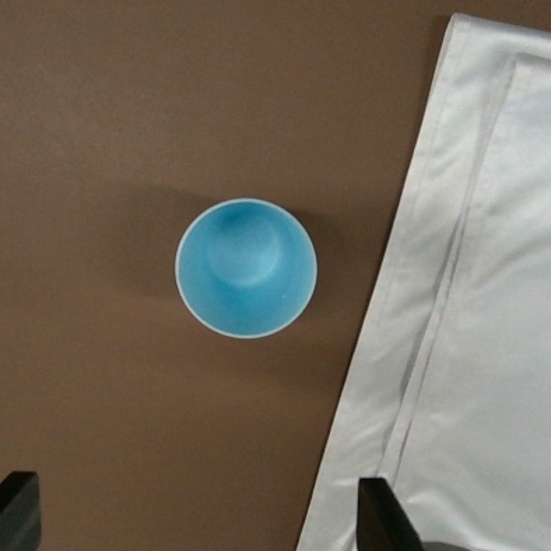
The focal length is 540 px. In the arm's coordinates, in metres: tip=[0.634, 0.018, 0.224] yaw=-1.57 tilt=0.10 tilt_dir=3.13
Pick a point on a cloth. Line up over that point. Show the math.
Cloth: pixel (541, 175)
Going straight down, the gripper lands at: (219, 325)
Gap right in the image ≈ 0.216 m
Gap up in the image ≈ 0.100 m
Image right, in the arm's axes = (cos(yaw), sin(yaw)) = (cos(-1.57), sin(-1.57)) = (0.001, -1.000)
Image up, in the arm's axes = (-sin(yaw), cos(yaw)) = (1.000, 0.001)
Move = gap right · image right + gap up · image up = 0.216 · (0.001, -1.000) + 0.100 · (1.000, 0.001) = (0.100, -0.216) m
Target = tip + move = (0.634, 0.018) + (0.100, -0.216) = (0.734, -0.198) m
Length of the move = √(0.100² + (-0.216)²) = 0.238 m
Already lined up (within 0.02 m)? 0.238 ≥ 0.02, so no
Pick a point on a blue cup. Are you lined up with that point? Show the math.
Blue cup: pixel (246, 256)
Going straight down, the gripper lands at: (219, 325)
Gap right in the image ≈ 0.019 m
Gap up in the image ≈ 0.049 m
Image right, in the arm's axes = (cos(yaw), sin(yaw)) = (cos(-1.57), sin(-1.57)) = (0.001, -1.000)
Image up, in the arm's axes = (-sin(yaw), cos(yaw)) = (1.000, 0.001)
Move = gap right · image right + gap up · image up = 0.019 · (0.001, -1.000) + 0.049 · (1.000, 0.001) = (0.049, -0.019) m
Target = tip + move = (0.634, 0.018) + (0.049, -0.019) = (0.683, -0.001) m
Length of the move = √(0.049² + (-0.019)²) = 0.053 m
Lined up (within 0.02 m)? 0.053 ≥ 0.02, so no
